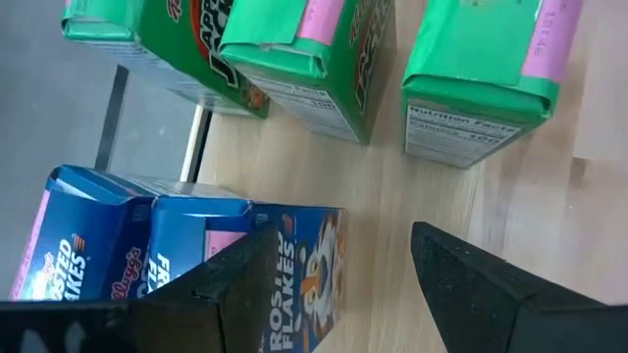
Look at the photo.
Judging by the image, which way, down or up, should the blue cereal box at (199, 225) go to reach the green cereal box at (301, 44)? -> up
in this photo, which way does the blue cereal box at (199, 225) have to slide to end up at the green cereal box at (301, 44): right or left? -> right
